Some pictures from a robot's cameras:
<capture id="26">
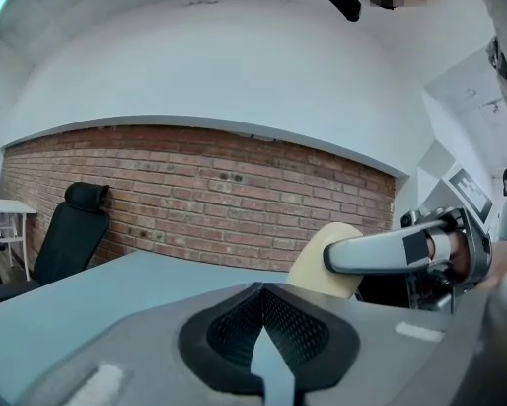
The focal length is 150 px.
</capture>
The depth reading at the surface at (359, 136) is 65.5 centimetres.
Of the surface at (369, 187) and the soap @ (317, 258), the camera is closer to the soap @ (317, 258).
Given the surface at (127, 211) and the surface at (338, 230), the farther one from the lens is the surface at (127, 211).
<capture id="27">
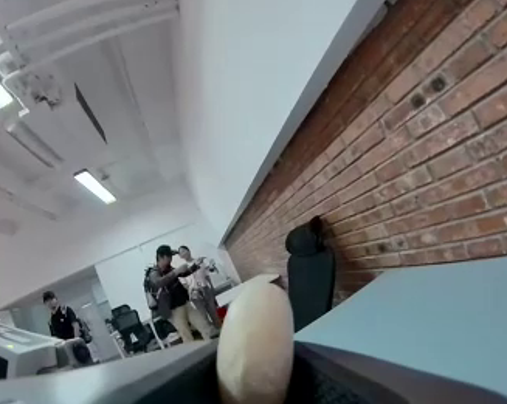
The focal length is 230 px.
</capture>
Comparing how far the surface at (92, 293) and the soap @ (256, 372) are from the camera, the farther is the surface at (92, 293).
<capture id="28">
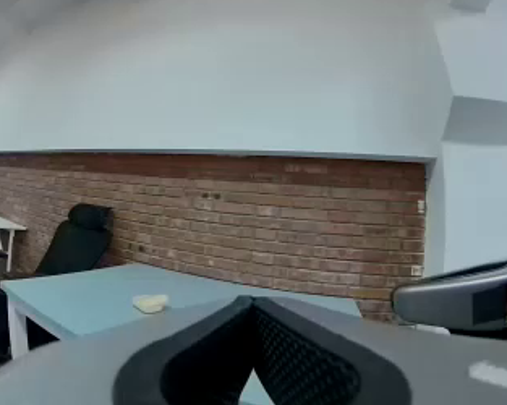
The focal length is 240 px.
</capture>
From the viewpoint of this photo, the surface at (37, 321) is 53.7 centimetres away.
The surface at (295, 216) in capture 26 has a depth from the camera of 73.7 centimetres.
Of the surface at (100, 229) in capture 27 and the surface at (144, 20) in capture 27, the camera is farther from the surface at (100, 229) in capture 27.
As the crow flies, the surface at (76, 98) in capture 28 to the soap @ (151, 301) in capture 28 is 167.6 centimetres.
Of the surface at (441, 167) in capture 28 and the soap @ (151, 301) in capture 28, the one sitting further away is the surface at (441, 167) in capture 28.
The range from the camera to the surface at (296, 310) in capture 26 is 6.2 centimetres.
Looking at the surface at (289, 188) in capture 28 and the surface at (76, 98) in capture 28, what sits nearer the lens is the surface at (289, 188) in capture 28.
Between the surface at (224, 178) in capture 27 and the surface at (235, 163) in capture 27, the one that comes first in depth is the surface at (235, 163) in capture 27.
